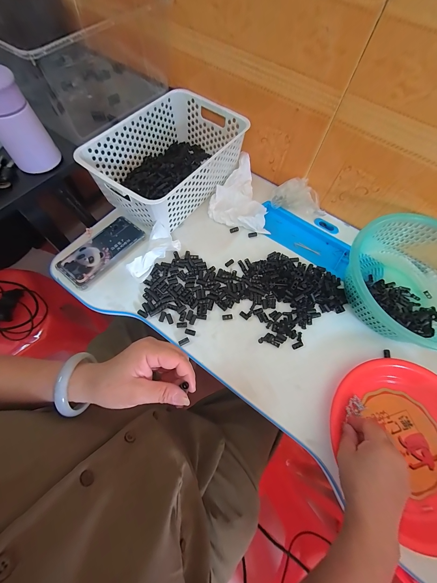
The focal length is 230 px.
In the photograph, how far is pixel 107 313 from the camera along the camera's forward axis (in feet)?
1.39

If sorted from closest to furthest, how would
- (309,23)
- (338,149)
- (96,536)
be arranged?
(96,536) → (309,23) → (338,149)

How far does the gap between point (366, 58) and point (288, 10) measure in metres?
0.14

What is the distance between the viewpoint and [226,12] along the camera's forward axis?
0.40 m

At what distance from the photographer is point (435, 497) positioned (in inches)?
13.14

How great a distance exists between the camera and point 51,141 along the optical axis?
44.3 centimetres

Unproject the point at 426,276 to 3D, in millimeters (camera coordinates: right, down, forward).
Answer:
(430, -31, 481)

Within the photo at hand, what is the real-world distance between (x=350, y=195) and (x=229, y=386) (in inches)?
18.28

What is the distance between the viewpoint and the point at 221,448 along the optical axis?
406mm

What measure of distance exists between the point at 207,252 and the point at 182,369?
0.926 ft

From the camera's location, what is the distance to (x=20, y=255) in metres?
0.75

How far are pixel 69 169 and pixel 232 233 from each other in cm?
33.6

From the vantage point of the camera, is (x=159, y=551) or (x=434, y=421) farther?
(x=434, y=421)

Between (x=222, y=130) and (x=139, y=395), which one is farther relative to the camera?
(x=222, y=130)

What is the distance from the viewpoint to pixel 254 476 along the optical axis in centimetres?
42.2

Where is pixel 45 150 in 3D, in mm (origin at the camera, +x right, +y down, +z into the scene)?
(-338, -276, 454)

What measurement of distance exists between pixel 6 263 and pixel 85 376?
0.74m

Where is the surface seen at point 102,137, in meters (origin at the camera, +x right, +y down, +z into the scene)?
(-0.228, -0.303, 0.458)

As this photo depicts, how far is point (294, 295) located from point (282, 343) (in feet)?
0.30

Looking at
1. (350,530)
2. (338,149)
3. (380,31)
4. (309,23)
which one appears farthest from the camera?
(338,149)

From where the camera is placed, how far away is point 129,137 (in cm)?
50.5

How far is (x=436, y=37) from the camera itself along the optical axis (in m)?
0.29

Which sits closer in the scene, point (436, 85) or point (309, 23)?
point (436, 85)
